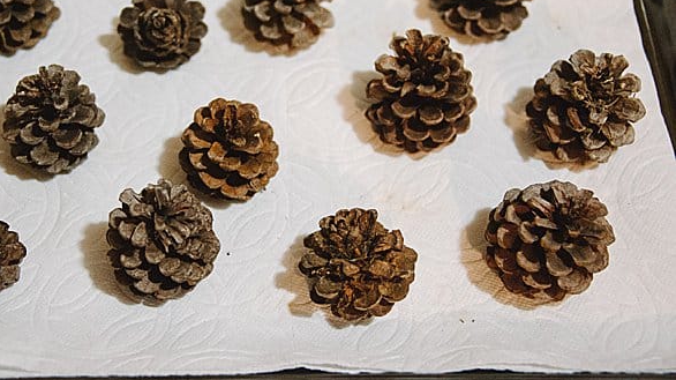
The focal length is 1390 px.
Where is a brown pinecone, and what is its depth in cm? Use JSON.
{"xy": [548, 240], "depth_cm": 66.8}
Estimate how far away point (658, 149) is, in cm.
72.6
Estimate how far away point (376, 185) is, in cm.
71.7
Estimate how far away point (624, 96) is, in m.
0.709
